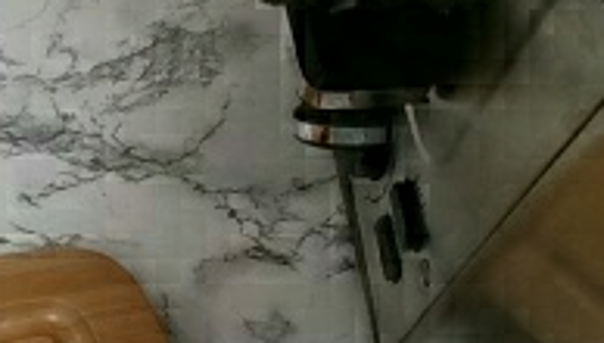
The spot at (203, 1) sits 12.5 in from the camera.
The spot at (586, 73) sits 5.9 in from the camera.
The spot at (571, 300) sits 6.8 in from the camera.
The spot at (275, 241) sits 10.8 in from the camera.
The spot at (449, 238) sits 7.8 in from the camera.
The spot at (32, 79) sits 11.3 in from the camera.
